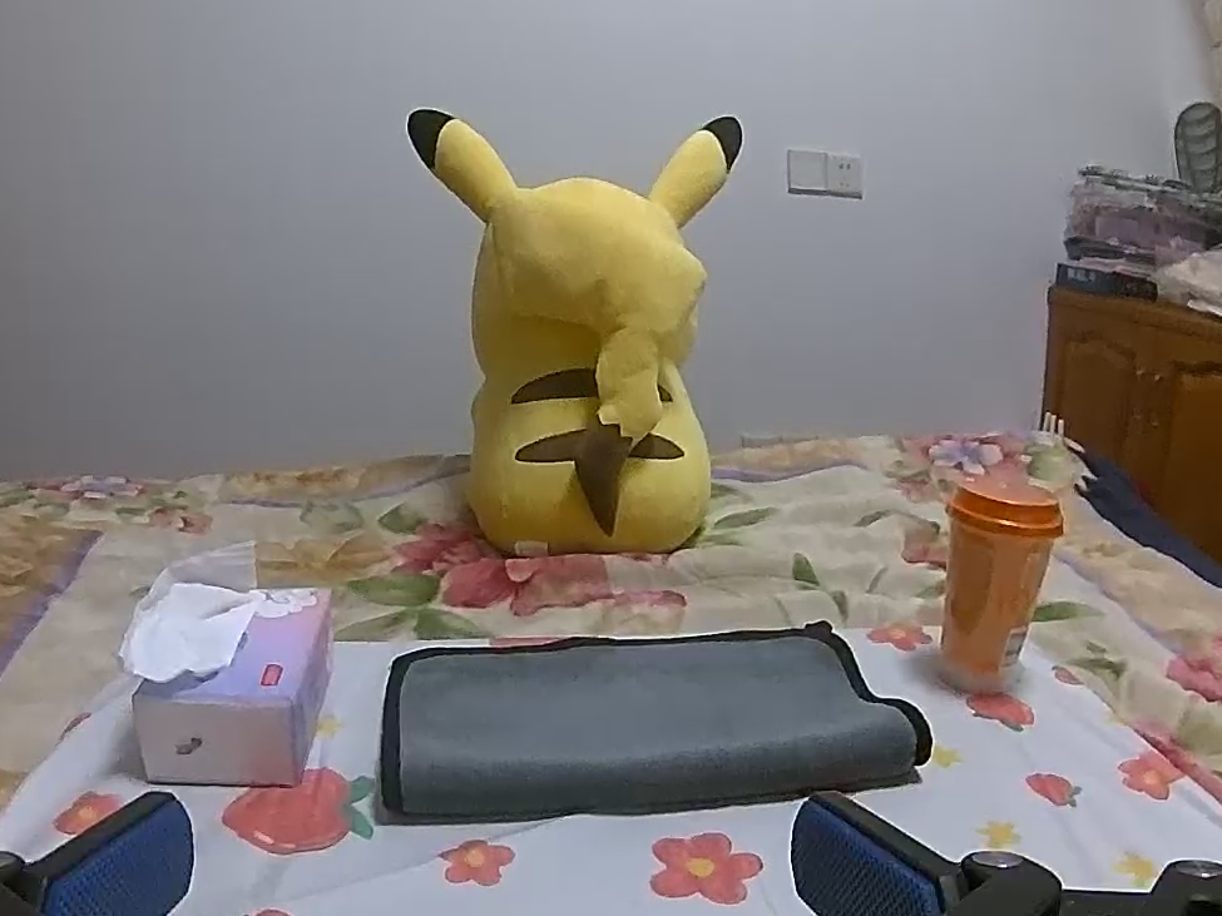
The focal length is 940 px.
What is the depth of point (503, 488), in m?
0.863
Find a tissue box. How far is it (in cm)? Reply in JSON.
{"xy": [235, 691], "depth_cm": 47.6}
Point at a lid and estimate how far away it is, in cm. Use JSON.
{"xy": [1007, 508], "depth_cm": 53.0}
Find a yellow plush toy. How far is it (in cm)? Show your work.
Pixel: (585, 359)
Endpoints: (561, 553), (572, 178)
Apparent size = √((572 - 561)² + (553 - 178)²) = 375 px
True size ≈ 35.4 cm
Distance = focal length · true size / apparent size = 940 · 35.4 / 375 = 88.7 cm
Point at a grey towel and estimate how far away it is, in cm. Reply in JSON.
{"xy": [642, 722], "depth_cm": 52.8}
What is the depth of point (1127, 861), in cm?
39.1
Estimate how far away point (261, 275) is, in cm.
172.3
